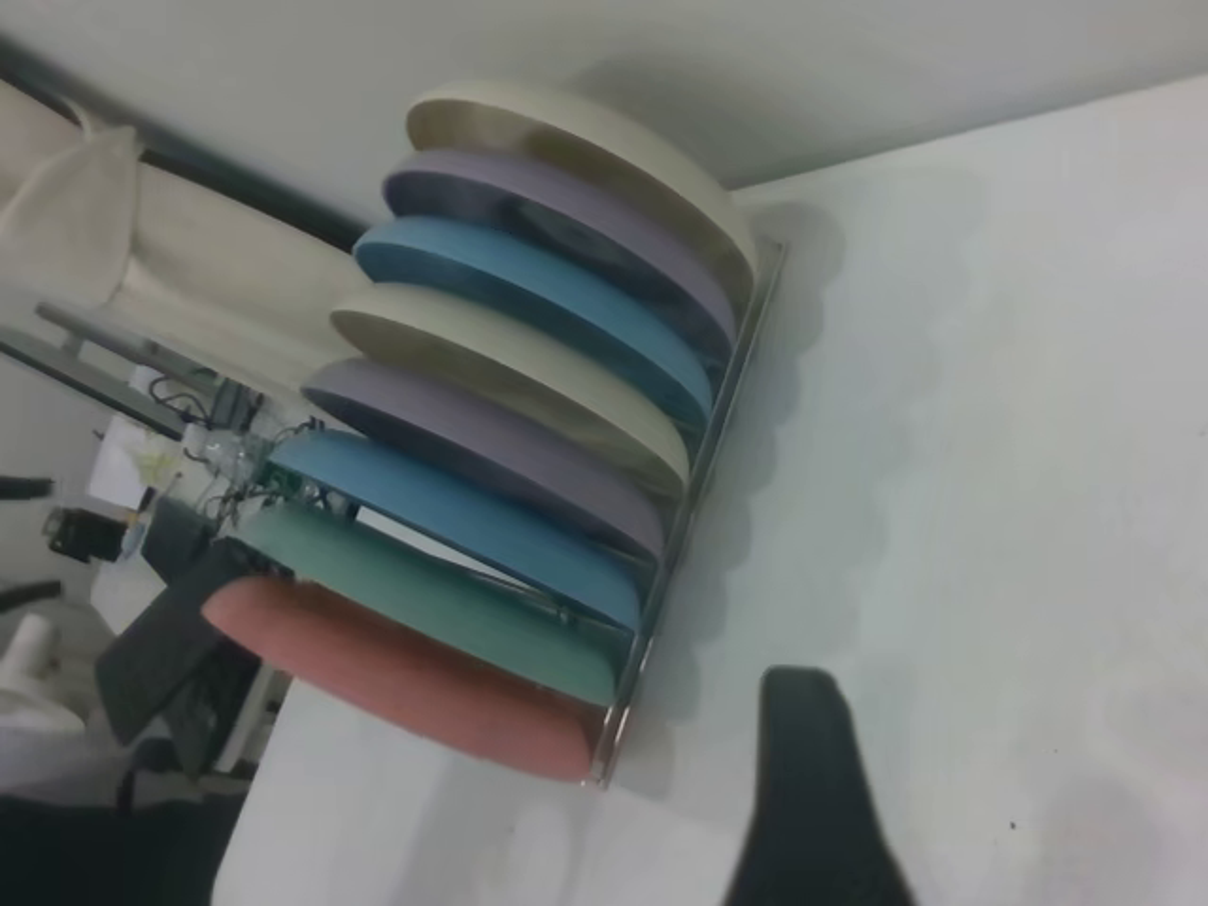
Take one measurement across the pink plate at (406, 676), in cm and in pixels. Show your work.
True span: about 18.9 cm
Opposite edges: (215, 592), (589, 758)
Span in pixels = sqrt((589 - 215)^2 + (758 - 592)^2) = 409 px
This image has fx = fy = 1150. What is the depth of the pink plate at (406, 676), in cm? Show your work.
Depth = focal length * true span / span in pixels = 1150 * 18.9 / 409 = 53.1 cm
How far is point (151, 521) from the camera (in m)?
2.070
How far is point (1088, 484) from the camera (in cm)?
40.4
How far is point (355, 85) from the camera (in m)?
0.718
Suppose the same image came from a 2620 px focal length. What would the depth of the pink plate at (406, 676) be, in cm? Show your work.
Depth = focal length * true span / span in pixels = 2620 * 18.9 / 409 = 121.1 cm
